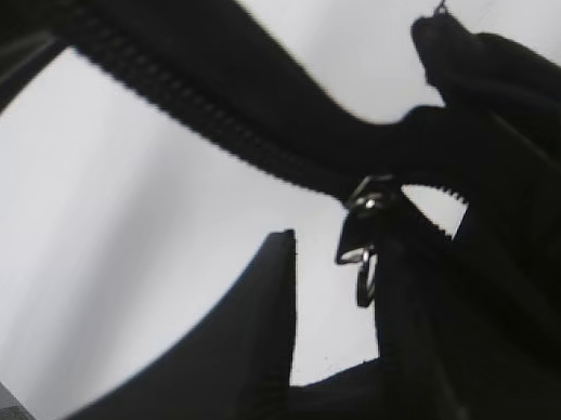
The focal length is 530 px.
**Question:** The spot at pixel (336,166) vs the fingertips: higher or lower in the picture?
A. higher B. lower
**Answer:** A

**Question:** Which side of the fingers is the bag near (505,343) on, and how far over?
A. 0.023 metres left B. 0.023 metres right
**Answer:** B

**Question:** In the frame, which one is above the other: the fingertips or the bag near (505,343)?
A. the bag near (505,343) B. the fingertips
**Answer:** B

